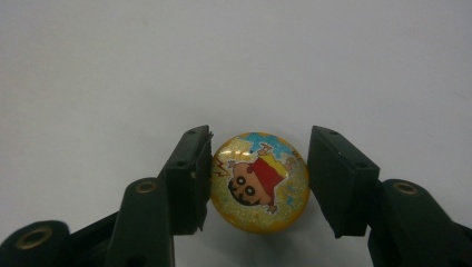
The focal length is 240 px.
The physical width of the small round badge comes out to 3.5 cm.
